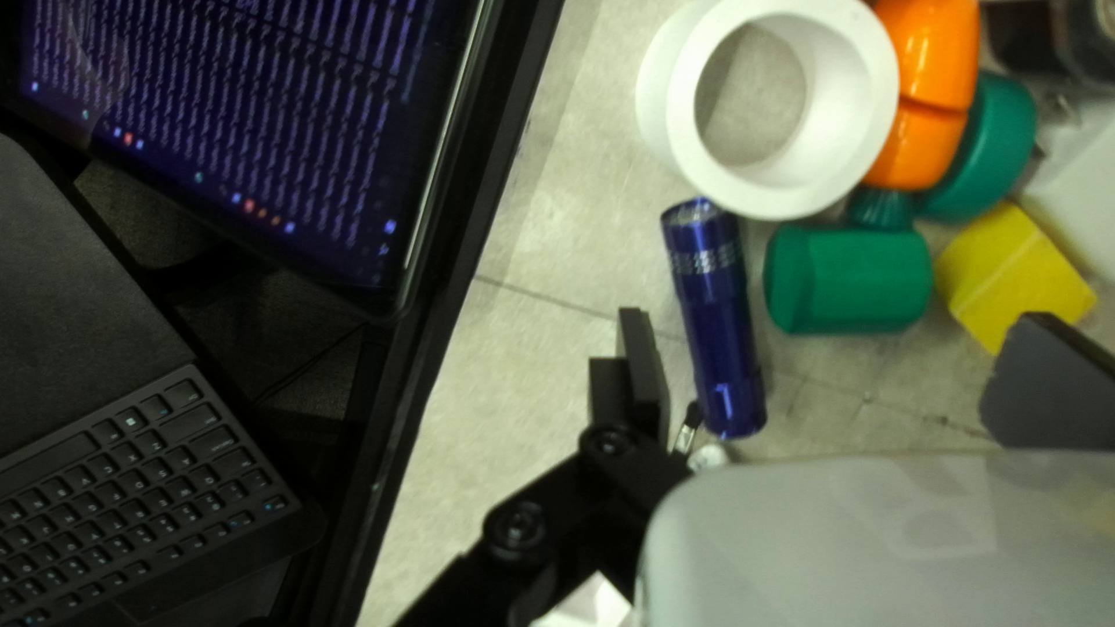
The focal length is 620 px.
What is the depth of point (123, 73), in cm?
22.8
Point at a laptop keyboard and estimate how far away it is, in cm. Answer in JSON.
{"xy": [127, 487], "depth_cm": 42.6}
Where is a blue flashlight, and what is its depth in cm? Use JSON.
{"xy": [722, 331], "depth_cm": 21.5}
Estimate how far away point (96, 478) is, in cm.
42.5
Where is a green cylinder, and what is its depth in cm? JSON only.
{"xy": [847, 281], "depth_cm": 19.6}
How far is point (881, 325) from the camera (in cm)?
20.6
